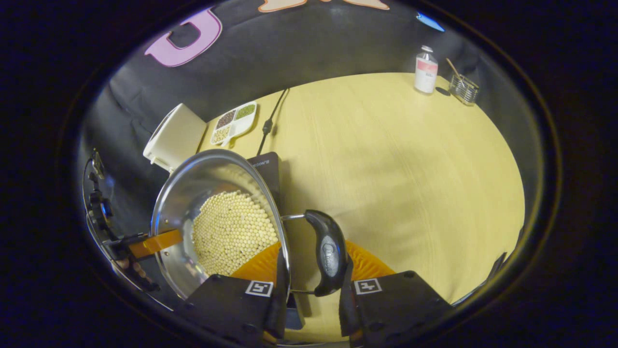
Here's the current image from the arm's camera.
Q: Guess how far the spot at <316, 93> is from the lens.
A. 4 inches
B. 15 inches
C. 10 inches
D. 6 inches
A: B.
Q: Quick one: depth of the spot at <306, 269>?
A. 4 inches
B. 8 inches
A: B.
Q: What's the depth of the spot at <428, 181> in this frame?
A. 15 inches
B. 8 inches
C. 4 inches
D. 29 inches
A: B.
